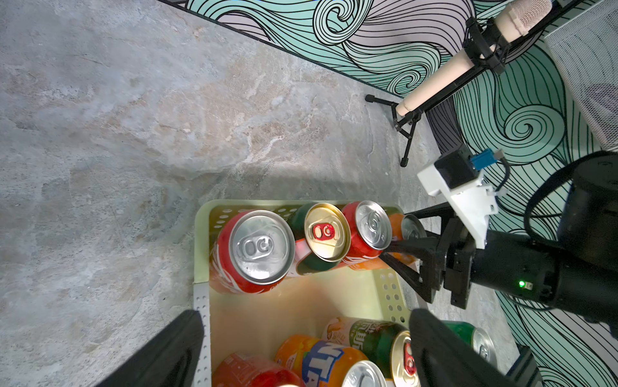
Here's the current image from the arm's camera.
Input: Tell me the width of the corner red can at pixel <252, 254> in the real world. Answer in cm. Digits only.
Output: 6.5
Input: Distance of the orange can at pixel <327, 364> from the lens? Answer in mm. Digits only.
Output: 179
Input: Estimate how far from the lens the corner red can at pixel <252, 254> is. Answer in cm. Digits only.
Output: 16.5
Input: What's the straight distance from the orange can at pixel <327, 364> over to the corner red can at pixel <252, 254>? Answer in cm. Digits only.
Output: 10.7
